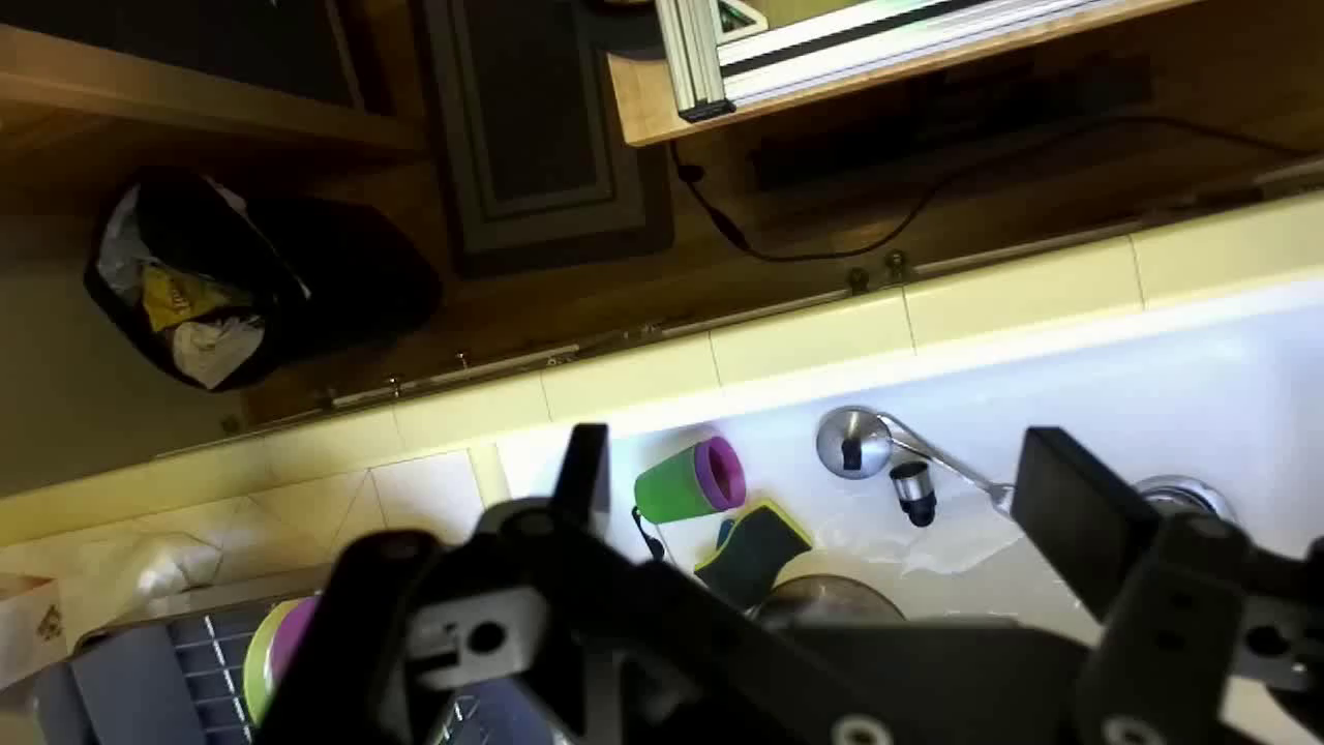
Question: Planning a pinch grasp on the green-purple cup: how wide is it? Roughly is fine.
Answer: Around 3 inches

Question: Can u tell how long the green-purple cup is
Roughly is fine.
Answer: Around 5 inches

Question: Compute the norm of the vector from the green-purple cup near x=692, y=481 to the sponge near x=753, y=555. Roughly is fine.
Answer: Around 5 inches

